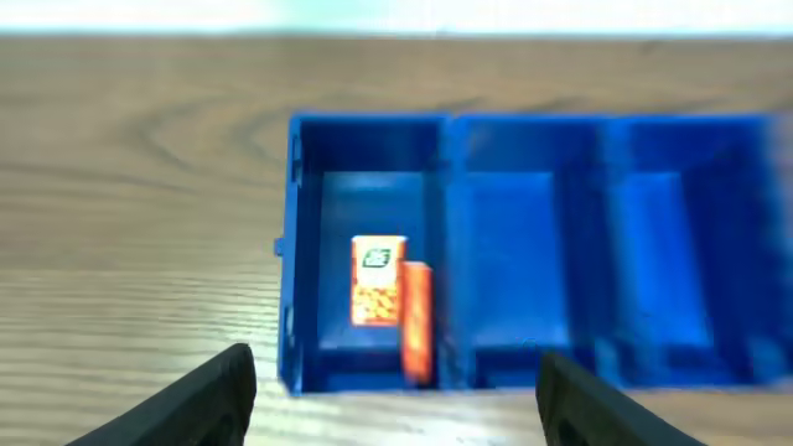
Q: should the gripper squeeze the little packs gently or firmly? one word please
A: gently
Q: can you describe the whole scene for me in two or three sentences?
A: three blue open compartments sit in a row on a brown wood-look surface. the left one holds two small orange items, one with a pale top and a dark mark, and the other two look empty. two dark gripper fingers poke in at the bottom and the picture is pretty blurry.
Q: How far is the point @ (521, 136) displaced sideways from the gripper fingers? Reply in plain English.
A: 0.073m to the right, approximately.
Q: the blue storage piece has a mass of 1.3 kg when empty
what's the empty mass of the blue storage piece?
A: 1.3 kg
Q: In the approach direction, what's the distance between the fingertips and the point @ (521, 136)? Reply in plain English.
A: 0.188m along the approach axis.
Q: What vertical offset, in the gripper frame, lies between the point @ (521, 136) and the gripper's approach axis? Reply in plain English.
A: I'd say 0.010m up.
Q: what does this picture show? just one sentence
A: a view from above of a row of blue compartments on a wood-look surface, with a couple of small orange items in the leftmost one.
